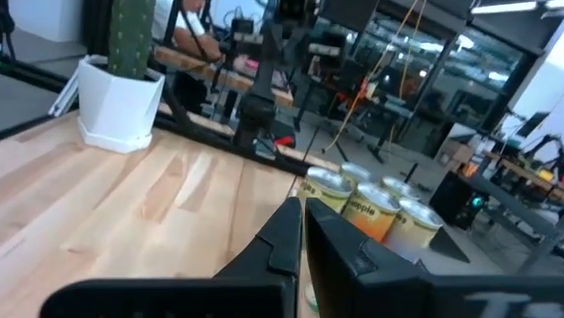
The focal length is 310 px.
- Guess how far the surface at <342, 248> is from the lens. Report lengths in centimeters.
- That's 6.9 centimeters.
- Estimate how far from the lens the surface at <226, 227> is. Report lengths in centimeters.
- 42.9 centimeters, roughly.
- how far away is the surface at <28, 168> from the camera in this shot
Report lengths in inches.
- Approximately 15.7 inches.
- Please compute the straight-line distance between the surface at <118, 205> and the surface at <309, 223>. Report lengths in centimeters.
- I get 37.6 centimeters.
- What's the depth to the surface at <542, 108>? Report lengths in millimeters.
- The camera is 3567 millimeters from the surface at <542, 108>.
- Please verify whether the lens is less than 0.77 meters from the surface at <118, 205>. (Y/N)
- Y
